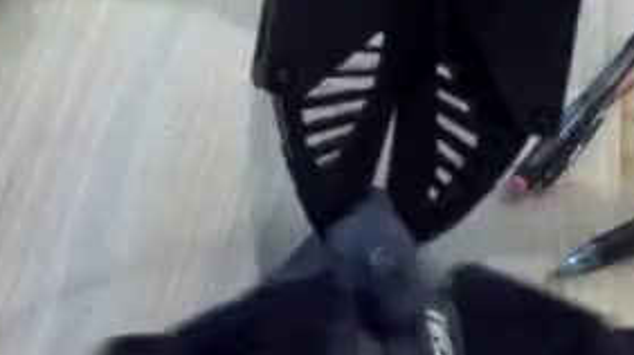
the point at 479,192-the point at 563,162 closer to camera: point at 479,192
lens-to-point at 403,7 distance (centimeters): 22.1
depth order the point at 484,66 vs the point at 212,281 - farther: point at 212,281
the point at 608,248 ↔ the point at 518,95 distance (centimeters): 12.1
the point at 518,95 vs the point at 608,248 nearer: point at 518,95
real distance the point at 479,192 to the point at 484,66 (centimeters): 3.7
